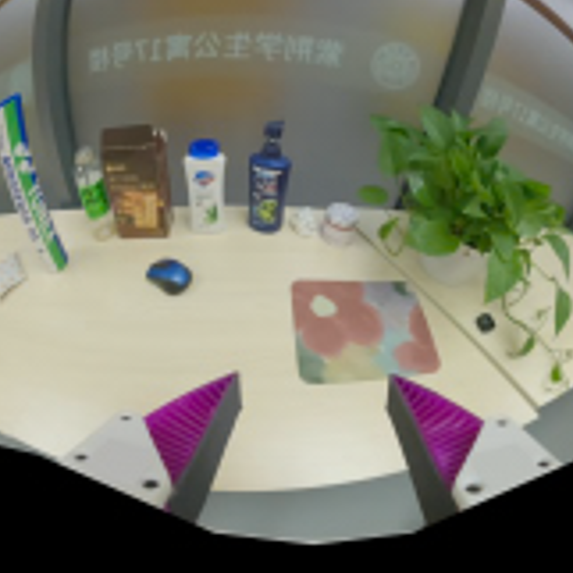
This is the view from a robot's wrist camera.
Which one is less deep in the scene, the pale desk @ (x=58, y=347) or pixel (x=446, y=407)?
Going with pixel (x=446, y=407).

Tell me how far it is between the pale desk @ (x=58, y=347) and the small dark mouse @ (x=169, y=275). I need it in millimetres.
approx 261 millimetres

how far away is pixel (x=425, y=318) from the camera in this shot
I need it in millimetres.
I'd say 564 millimetres.

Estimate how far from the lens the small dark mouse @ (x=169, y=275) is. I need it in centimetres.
I'd estimate 53 centimetres.

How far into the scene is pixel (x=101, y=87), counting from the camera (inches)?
Roughly 20 inches.

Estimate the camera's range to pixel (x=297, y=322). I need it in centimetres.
53 centimetres from the camera.

